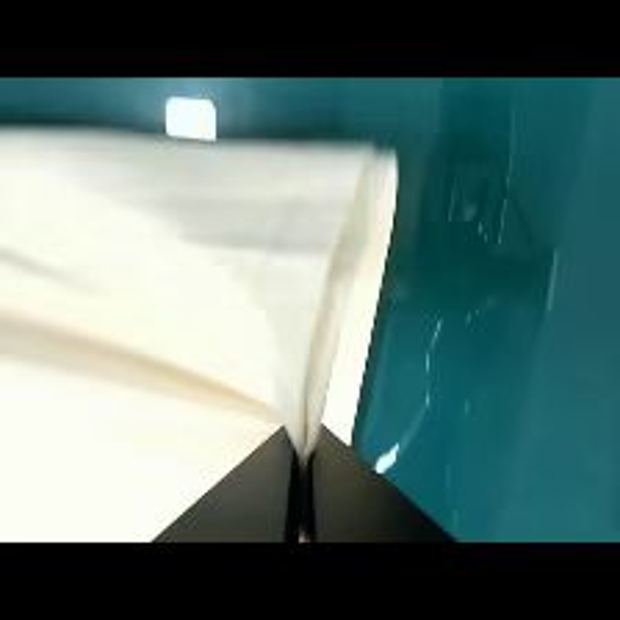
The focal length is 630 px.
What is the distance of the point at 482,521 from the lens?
0.297 metres

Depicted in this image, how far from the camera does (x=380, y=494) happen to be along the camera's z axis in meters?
0.125

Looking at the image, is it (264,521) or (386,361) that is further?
(386,361)

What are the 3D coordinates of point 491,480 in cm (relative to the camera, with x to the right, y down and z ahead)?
(10.1, 6.2, 29.0)

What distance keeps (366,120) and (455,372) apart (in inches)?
4.43

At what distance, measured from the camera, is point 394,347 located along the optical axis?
278 millimetres

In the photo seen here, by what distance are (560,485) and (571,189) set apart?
0.129 metres

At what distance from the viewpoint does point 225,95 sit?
0.260 m

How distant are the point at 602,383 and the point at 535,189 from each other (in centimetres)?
8.6

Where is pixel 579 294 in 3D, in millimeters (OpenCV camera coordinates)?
(124, -20, 254)

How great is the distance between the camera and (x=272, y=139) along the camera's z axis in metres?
0.262

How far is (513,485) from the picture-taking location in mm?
288

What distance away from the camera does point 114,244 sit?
0.272m

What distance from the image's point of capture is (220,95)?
261 mm

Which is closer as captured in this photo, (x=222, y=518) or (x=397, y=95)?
(x=222, y=518)

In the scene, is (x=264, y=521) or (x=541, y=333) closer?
(x=264, y=521)

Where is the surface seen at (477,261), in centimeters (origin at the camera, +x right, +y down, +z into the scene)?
(8.5, -3.4, 25.9)

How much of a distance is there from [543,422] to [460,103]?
138mm

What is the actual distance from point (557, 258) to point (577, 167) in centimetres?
3.5

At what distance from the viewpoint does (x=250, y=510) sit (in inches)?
4.52

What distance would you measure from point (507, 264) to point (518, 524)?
12.3cm
